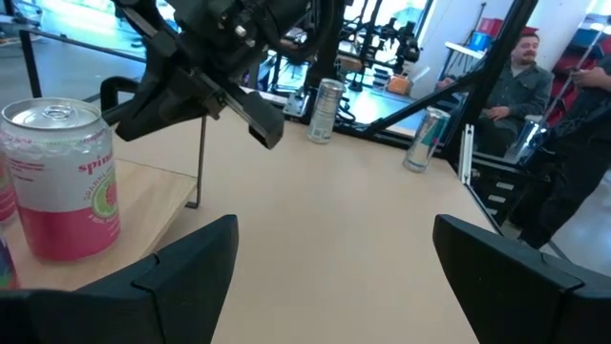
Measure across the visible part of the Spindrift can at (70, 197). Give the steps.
Physical span ~ 12.7 cm
Endpoints: (47, 98), (85, 256)
Span in pixels = sqrt((85 - 47)**2 + (256 - 98)**2) = 163 px
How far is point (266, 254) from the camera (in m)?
0.390
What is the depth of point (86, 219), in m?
0.240
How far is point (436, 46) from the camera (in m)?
3.677
